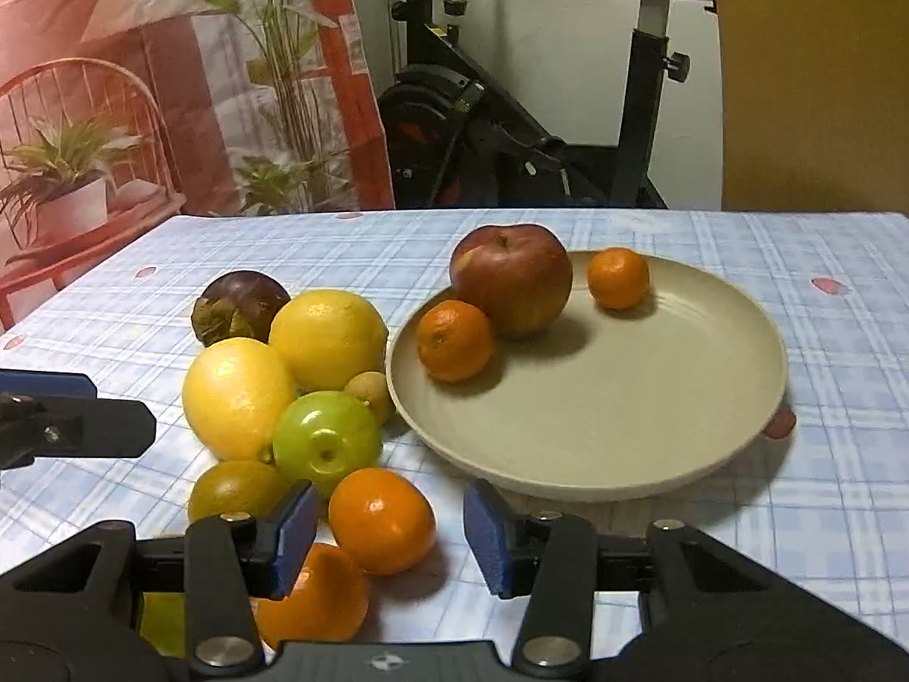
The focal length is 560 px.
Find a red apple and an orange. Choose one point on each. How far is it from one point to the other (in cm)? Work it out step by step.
Red apple: pixel (512, 271), depth ≈ 26.8 cm
Orange: pixel (380, 516), depth ≈ 18.5 cm
Difference in the image plane ≈ 11.6 cm
Depth difference = 26.8 - 18.5 = 8.3 cm
Straight-line distance = √(difference in the image plane² + depth difference²) = √(11.6² + 8.3²) = 14.3 cm
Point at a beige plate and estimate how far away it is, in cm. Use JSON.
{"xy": [612, 405], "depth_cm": 24.2}
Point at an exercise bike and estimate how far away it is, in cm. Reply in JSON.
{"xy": [463, 142], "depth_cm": 117.5}
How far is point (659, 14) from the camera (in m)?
0.705
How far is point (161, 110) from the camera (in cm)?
91.1
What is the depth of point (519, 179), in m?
1.127
